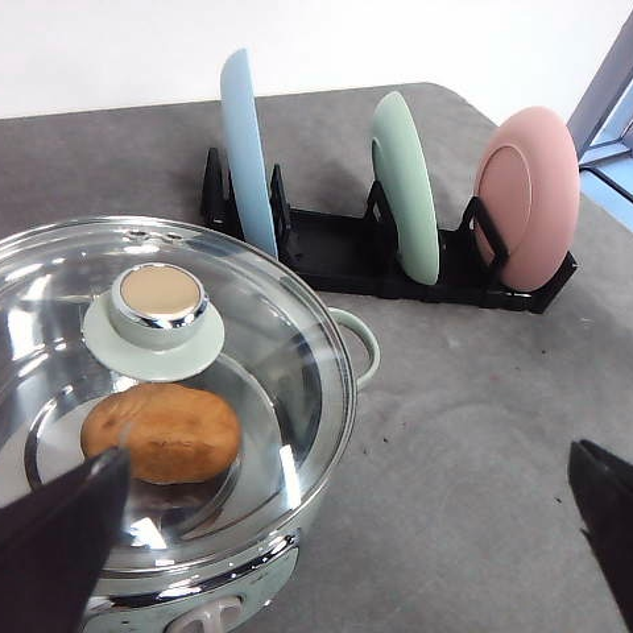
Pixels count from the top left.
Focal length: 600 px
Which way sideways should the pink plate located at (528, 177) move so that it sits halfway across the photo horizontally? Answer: Left
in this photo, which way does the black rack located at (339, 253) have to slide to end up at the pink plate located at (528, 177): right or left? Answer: Right
